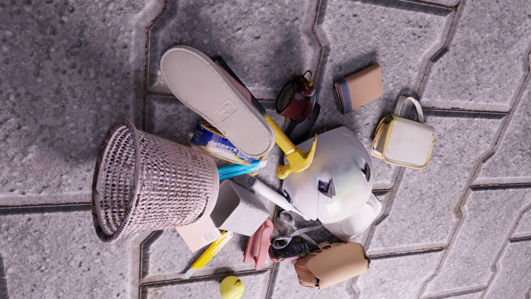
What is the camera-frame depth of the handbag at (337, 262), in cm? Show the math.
Edge pixels: (297, 277), (365, 251)
Real span across the line of sight ≈ 20.3 cm
Apparent span = √((365 − 297)² + (277 − 251)²) = 73 px
Focal length ≈ 380 px
Distance = focal length × real span / apparent span = 380 × 20.3 / 73 = 105.7 cm
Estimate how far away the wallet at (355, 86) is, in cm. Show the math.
Edge pixels: (335, 100), (381, 78)
Real span across the line of sight ≈ 11.9 cm
Apparent span = √((381 − 335)² + (100 − 78)²) = 51 px
Distance = focal length × real span / apparent span = 380 × 11.9 / 51 = 88.7 cm
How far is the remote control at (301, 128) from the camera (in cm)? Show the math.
Edge pixels: (289, 138), (320, 106)
Real span across the line of sight ≈ 10.4 cm
Apparent span = √((320 − 289)² + (138 − 106)²) = 45 px
Distance = focal length × real span / apparent span = 380 × 10.4 / 45 = 87.8 cm
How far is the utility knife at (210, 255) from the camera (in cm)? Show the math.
Edge pixels: (230, 231), (184, 279)
Real span across the line of sight ≈ 17.0 cm
Apparent span = √((230 − 184)² + (279 − 231)²) = 66 px
Distance = focal length × real span / apparent span = 380 × 17.0 / 66 = 97.9 cm
